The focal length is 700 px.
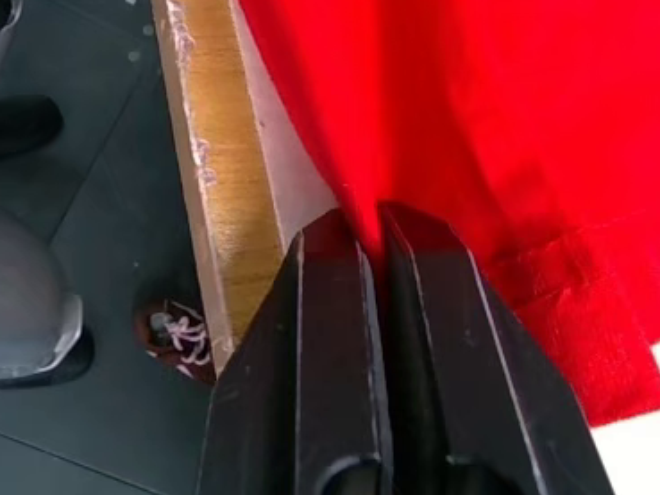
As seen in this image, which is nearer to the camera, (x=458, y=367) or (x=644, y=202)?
(x=458, y=367)

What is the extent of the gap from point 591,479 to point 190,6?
0.094m

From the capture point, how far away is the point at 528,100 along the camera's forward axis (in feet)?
0.358

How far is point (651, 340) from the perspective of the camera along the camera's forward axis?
4.07 inches

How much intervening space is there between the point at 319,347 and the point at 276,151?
52 millimetres

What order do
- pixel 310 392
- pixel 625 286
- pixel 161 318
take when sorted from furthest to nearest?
pixel 161 318 > pixel 625 286 > pixel 310 392

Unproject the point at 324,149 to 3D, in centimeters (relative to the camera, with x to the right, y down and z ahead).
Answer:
(-0.1, -1.4, 9.6)

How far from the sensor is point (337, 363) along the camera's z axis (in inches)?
2.61

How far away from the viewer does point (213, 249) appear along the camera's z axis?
0.110 m

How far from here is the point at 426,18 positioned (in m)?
0.109

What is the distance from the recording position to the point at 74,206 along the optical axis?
31.69 inches

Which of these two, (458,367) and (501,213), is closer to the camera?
(458,367)

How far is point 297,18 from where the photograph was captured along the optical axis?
101 millimetres

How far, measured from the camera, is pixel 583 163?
0.357 feet

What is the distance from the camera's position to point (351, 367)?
66 millimetres

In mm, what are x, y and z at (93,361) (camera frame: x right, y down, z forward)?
(-260, 125, 789)

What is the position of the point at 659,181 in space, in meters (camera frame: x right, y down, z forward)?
(0.052, -0.011, 0.110)

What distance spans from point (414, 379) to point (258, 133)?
5.8cm

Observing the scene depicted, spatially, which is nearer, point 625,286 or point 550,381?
point 550,381

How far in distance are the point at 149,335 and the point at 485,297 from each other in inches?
29.86

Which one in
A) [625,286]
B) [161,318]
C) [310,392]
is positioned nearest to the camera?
[310,392]

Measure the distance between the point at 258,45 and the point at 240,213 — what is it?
2.7 centimetres
